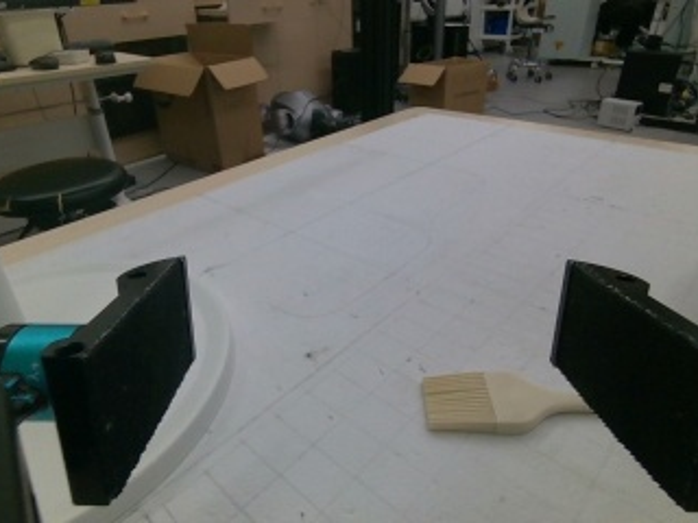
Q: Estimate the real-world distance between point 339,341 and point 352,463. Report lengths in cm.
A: 7.9 centimeters.
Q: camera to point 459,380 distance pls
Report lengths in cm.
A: 23.4 centimeters.
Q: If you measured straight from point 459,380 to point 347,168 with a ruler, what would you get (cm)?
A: 31.7 centimeters.
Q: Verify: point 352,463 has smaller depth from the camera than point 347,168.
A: Yes.
